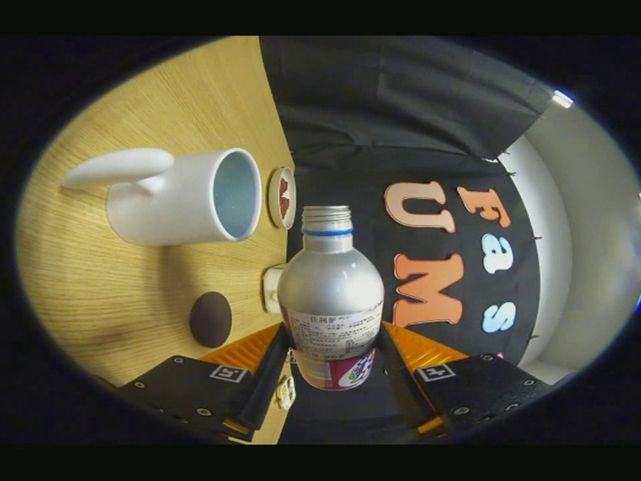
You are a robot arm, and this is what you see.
After a horizontal mirror of the image, is the bottle at (330, 294) found to the left or right of the white cup? Return JSON.
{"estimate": "left"}
Reading the picture upward from its lower edge, which comes last, the bottle at (330, 294) or the white cup? Return JSON.
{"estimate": "the white cup"}
In a mirrored, selfie-style preview of this shot, which way from the bottle at (330, 294) is the white cup: right or left? Return JSON.
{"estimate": "right"}
In the picture, is moving to the dark round coaster at (210, 318) from the centre a move towards or away from the right edge? Return JSON.
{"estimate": "away from"}
